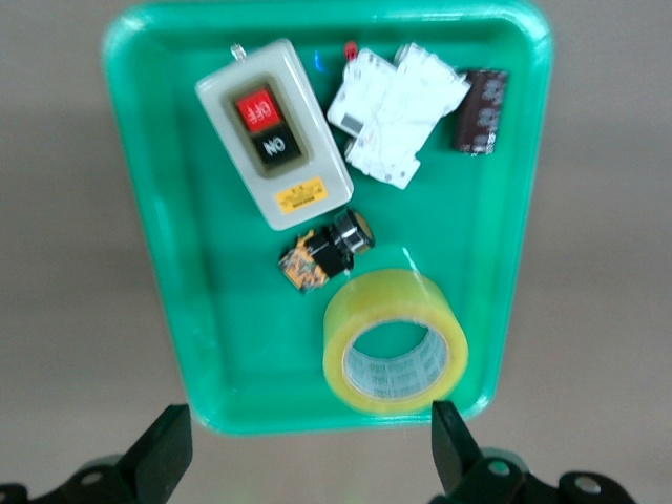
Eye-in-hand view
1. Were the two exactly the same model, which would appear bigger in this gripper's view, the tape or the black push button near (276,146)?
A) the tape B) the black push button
B
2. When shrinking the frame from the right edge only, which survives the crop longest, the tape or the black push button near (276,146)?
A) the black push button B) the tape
A
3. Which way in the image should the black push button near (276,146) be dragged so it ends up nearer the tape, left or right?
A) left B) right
B
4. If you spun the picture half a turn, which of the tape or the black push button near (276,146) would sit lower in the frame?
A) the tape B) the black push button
B
